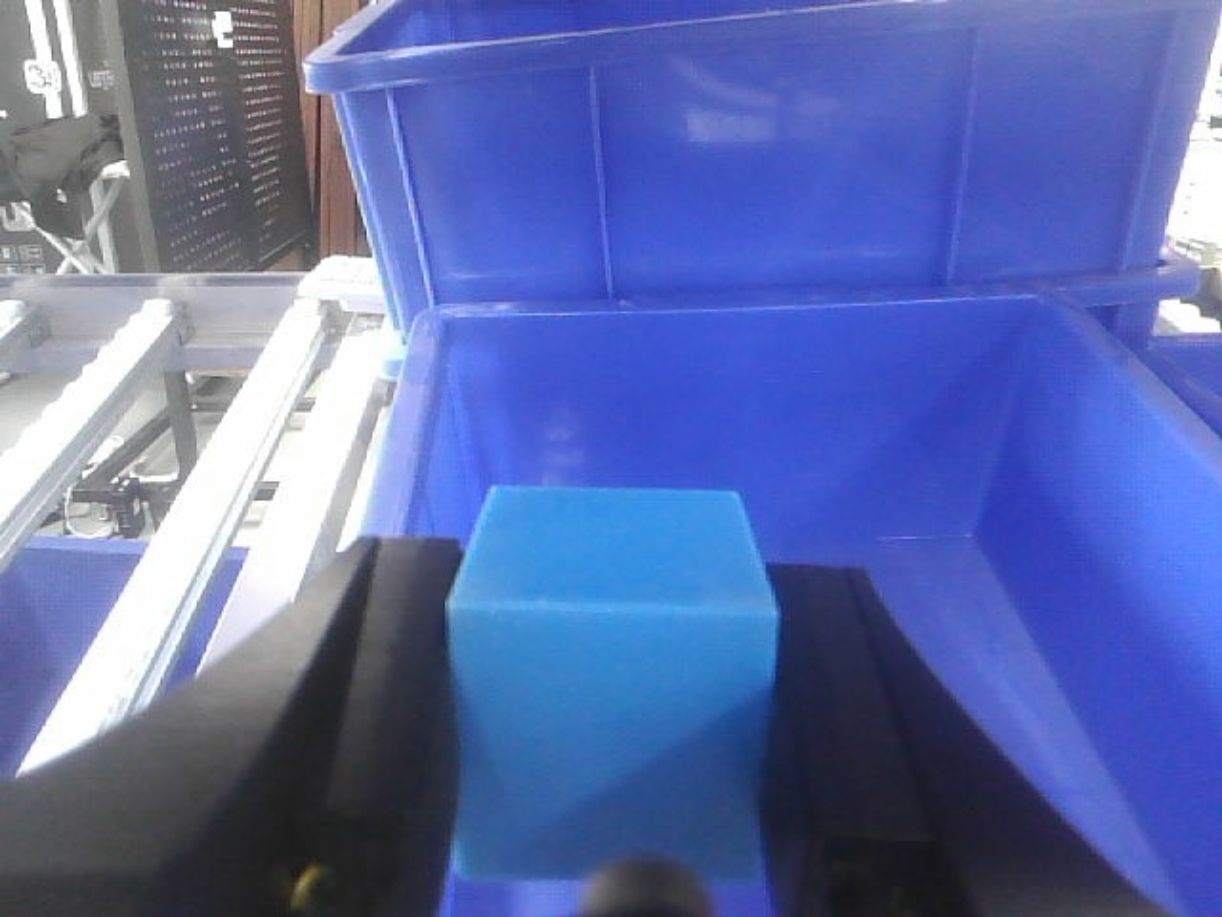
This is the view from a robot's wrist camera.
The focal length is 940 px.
How about the blue block @ (613, 612), does it exceed 1.4 cm across? Format: JSON
Answer: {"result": true}
What's the z-distance of the blue block @ (613, 612) from the camera in cm? Format: JSON
Answer: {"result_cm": 9.7}
What is the depth value of the large blue plastic bin @ (978, 449) in cm? Format: JSON
Answer: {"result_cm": 55.3}
